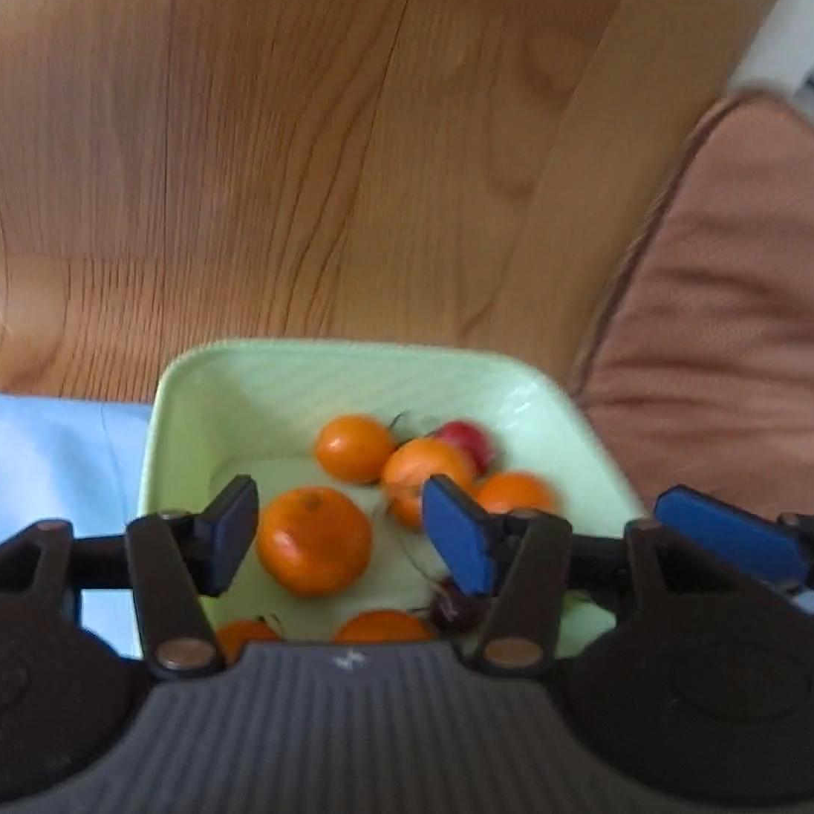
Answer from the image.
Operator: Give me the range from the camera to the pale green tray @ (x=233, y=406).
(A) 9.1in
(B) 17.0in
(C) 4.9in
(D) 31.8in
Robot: A
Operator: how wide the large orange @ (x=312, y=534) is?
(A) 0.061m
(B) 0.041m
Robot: B
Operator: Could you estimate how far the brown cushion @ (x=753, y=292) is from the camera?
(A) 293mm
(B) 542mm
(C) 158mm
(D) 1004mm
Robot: A
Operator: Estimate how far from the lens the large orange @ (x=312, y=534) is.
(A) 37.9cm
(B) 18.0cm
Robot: B
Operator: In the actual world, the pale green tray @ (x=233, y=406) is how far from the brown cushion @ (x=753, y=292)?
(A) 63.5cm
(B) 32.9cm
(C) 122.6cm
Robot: B
